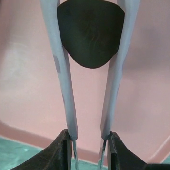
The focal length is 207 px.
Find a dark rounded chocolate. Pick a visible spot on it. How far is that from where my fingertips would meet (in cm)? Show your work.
Where the fingertips would meet: pixel (92, 135), depth: about 14.9 cm
Dark rounded chocolate: pixel (90, 31), depth: about 8.9 cm
Forward = object depth - fingertip depth = 8.9 - 14.9 = -6.0 cm
Right of the fingertips: about 0.2 cm
Down from the fingertips: about -5.2 cm
Distance = sqrt(forward^2 + right^2 + down^2) = sqrt((-6.0)^2 + 0.2^2 + (-5.2)^2) = 7.9 cm
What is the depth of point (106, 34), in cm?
9.2
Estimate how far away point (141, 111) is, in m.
0.23
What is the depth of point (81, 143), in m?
0.25
